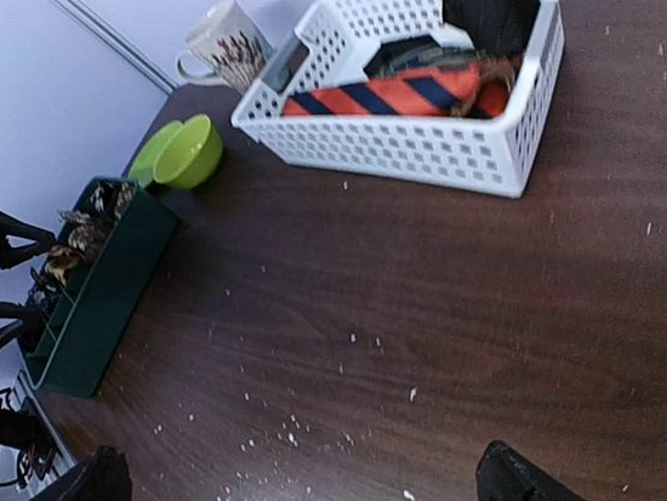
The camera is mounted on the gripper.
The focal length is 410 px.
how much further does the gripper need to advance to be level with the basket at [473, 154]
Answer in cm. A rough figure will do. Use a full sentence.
Along the gripper's pointing direction, the basket at [473, 154] lies ahead of the fingertips by 19 cm.
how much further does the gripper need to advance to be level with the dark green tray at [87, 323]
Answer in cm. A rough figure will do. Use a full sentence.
Along the gripper's pointing direction, the dark green tray at [87, 323] lies ahead of the fingertips by 32 cm.
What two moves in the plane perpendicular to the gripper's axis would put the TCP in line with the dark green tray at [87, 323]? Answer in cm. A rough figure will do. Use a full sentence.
To center the dark green tray at [87, 323] on the tool axis, the gripper moves 25 cm left and 17 cm down.
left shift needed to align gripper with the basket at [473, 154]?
no
